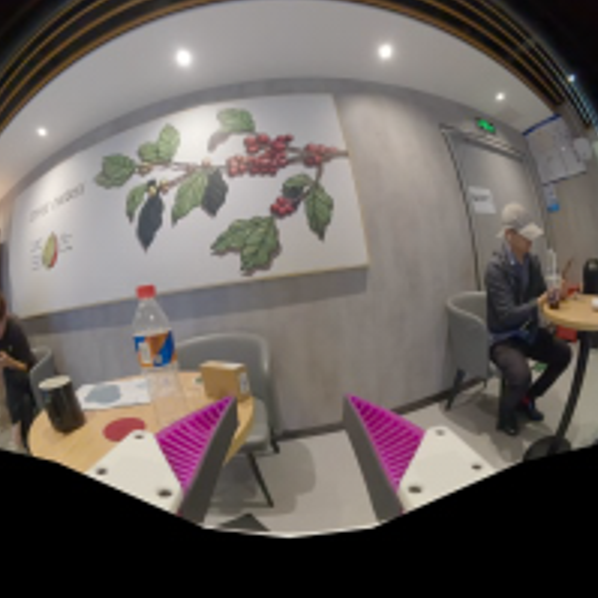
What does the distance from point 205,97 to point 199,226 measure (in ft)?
3.218

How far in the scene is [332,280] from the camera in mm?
1525

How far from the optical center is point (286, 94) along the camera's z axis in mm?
1366

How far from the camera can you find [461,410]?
4.993 ft

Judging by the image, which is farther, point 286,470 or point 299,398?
point 299,398

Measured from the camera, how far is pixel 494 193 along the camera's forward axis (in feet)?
5.542

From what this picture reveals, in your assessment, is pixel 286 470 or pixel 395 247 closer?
pixel 286 470

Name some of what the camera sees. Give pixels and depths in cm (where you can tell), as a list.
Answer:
- counter [88, 440]: 29.3 cm
- cup [61, 407]
- person [518, 311]
- bottle [151, 332]: 33.5 cm
- leaf mural [217, 184]: 135.9 cm

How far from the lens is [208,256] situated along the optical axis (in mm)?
1387

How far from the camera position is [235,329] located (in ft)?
4.822

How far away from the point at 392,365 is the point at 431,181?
1.319 metres

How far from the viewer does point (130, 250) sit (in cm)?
132.5

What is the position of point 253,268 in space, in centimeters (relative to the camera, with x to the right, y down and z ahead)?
(-24.6, -16.5, 142.4)

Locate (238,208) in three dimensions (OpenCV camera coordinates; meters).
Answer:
(-0.333, -0.505, 1.386)

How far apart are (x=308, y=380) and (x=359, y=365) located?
0.335 meters

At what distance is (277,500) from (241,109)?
7.378ft

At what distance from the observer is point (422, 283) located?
1619 millimetres

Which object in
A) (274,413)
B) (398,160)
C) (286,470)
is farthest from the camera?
(398,160)
